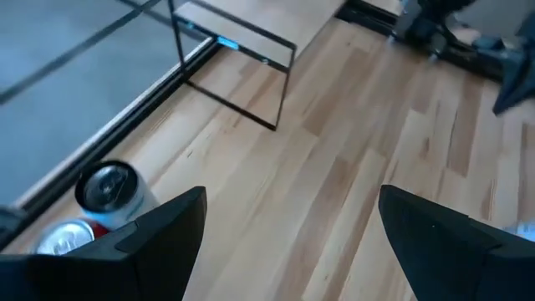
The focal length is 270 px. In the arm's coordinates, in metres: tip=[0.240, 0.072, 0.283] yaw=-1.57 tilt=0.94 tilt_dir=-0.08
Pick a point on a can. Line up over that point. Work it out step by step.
Can: pixel (75, 232)
Spot straight below the gripper: (255, 290)
Offset right in the image ≈ -0.177 m
Offset up in the image ≈ 0.033 m
Image right, in the arm's axes = (cos(yaw), sin(yaw)) = (cos(-1.57), sin(-1.57)) = (0.001, -1.000)
Image up, in the arm's axes = (-sin(yaw), cos(yaw)) = (1.000, 0.001)
Move = offset right * image right + offset up * image up = -0.177 * (0.001, -1.000) + 0.033 * (1.000, 0.001) = (0.033, 0.177) m
Target = tip + move = (0.240, 0.072) + (0.033, 0.177) = (0.273, 0.249) m
Length of the move = sqrt(0.033^2 + 0.177^2) = 0.180 m
Already lined up (within 0.02 m)? 0.180 >= 0.02, so no
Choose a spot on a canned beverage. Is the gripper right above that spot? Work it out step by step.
Canned beverage: pixel (114, 196)
Spot straight below the gripper: (255, 290)
Offset right in the image ≈ -0.137 m
Offset up in the image ≈ 0.057 m
Image right, in the arm's axes = (cos(yaw), sin(yaw)) = (cos(-1.57), sin(-1.57)) = (0.001, -1.000)
Image up, in the arm's axes = (-sin(yaw), cos(yaw)) = (1.000, 0.001)
Move = offset right * image right + offset up * image up = -0.137 * (0.001, -1.000) + 0.057 * (1.000, 0.001) = (0.057, 0.137) m
Target = tip + move = (0.240, 0.072) + (0.057, 0.137) = (0.297, 0.209) m
Length of the move = sqrt(0.057^2 + 0.137^2) = 0.148 m
Lined up (within 0.02 m)? 0.148 >= 0.02, so no
